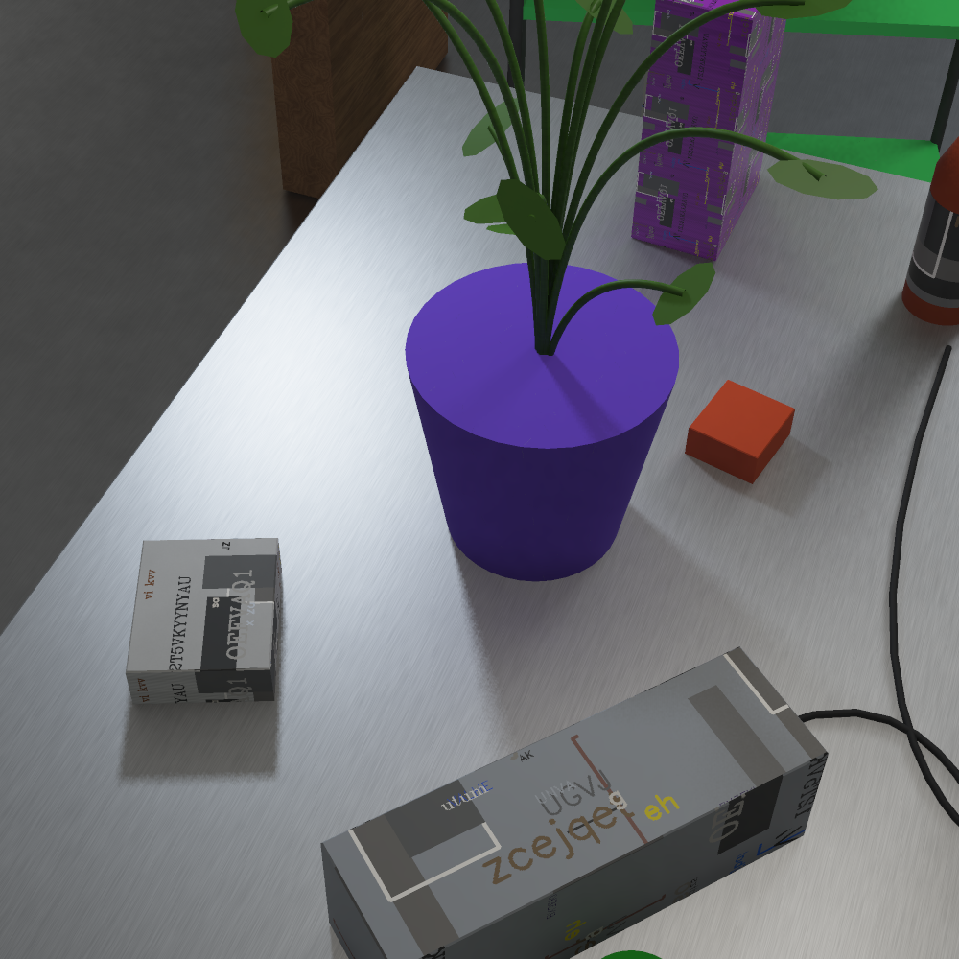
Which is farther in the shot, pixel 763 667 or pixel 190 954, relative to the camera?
pixel 763 667

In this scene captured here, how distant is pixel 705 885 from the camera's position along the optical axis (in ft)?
2.510

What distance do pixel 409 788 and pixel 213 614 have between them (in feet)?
0.446

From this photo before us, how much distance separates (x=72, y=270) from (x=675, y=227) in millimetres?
1231

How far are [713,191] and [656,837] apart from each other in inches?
19.04

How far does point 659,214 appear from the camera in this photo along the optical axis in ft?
3.519

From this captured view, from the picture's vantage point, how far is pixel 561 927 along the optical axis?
0.713 meters

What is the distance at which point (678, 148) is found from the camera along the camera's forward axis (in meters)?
1.031

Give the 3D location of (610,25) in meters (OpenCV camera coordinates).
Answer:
(0.057, -0.199, 0.716)

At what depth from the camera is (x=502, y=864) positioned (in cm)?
69.3

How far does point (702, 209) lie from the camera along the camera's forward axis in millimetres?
1056

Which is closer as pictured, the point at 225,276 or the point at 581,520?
the point at 581,520

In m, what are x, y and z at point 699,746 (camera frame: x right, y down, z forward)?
(0.099, 0.120, 0.735)

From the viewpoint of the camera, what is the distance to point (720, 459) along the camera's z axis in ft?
3.102

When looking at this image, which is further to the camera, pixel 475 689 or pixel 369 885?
pixel 475 689

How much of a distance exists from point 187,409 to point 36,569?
860 mm

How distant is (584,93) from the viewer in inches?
28.64
